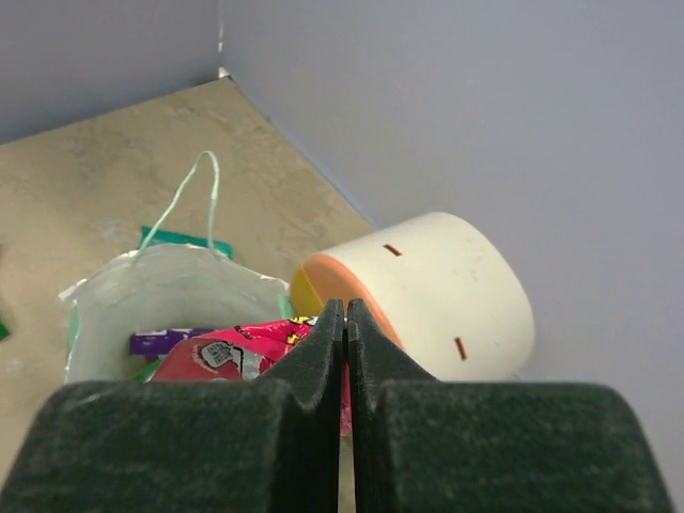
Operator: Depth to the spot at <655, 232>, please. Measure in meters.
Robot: about 0.429 m
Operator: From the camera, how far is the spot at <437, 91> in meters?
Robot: about 0.532 m
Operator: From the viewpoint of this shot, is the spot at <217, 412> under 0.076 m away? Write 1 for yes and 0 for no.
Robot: 1
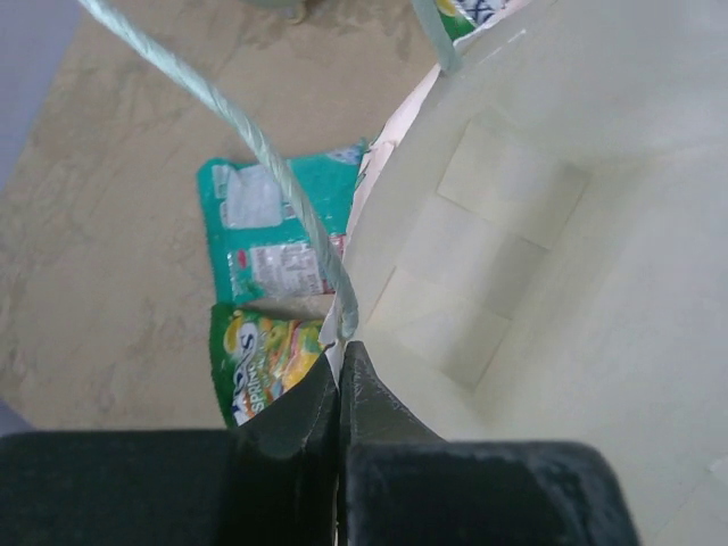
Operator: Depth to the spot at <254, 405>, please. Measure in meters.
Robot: about 0.365 m
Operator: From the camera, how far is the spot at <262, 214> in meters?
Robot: about 0.385 m
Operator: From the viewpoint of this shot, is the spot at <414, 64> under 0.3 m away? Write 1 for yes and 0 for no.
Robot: 0
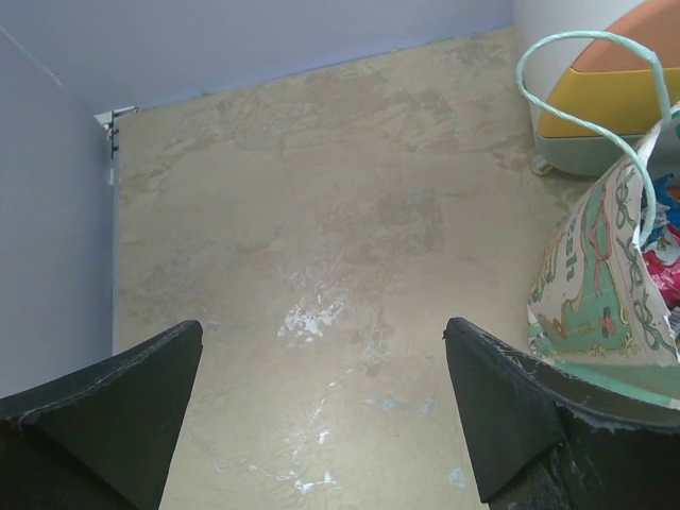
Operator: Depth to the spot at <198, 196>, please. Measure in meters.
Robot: about 0.524 m
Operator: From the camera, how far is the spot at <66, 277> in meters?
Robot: about 0.460 m
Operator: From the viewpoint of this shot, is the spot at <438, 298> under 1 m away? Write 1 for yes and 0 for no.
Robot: 1
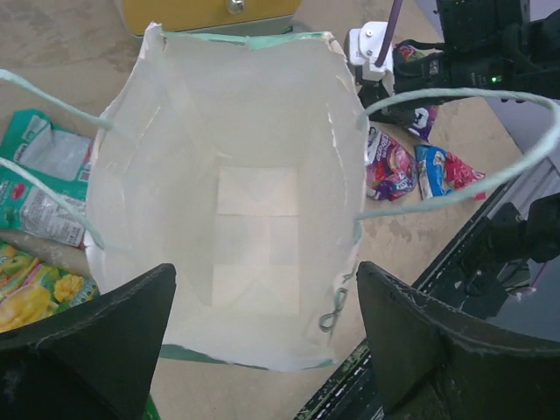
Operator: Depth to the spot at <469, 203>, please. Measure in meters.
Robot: about 0.630 m
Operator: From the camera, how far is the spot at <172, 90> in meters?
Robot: about 0.229 m
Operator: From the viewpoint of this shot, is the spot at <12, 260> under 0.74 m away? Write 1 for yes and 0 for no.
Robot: 1
